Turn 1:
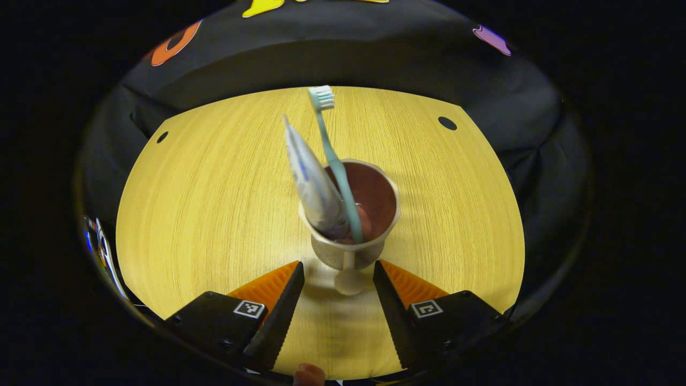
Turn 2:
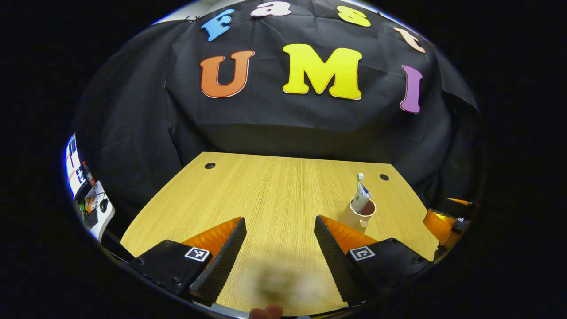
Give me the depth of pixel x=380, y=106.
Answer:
~469 mm
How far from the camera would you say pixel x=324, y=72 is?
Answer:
~435 mm
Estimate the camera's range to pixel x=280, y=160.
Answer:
~606 mm
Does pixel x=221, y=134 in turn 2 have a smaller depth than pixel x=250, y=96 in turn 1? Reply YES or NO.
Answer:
NO
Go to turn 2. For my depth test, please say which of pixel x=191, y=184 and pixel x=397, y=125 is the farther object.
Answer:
Pixel x=397, y=125
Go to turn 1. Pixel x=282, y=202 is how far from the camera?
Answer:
~221 mm
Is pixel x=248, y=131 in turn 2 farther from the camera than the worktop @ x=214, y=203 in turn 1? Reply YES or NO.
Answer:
YES
